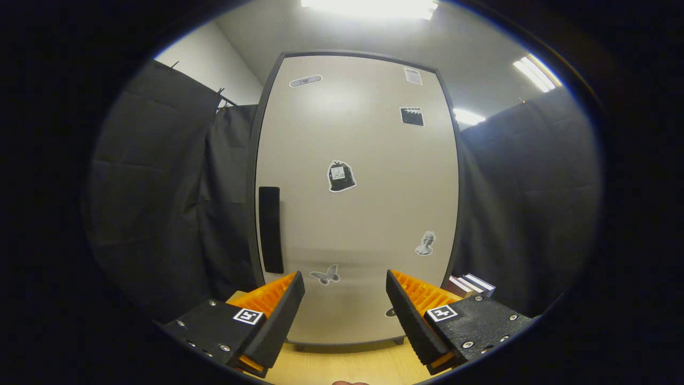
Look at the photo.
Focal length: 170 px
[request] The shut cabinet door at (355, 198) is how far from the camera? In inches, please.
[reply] 10.5 inches.
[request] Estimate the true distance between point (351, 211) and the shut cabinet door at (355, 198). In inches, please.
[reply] 1.0 inches.
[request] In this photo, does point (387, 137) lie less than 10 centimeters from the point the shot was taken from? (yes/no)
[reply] No.
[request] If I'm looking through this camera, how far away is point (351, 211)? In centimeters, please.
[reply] 26.6 centimeters.
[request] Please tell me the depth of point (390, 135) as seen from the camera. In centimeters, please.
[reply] 26.4 centimeters.
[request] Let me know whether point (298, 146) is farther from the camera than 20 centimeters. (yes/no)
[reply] Yes.
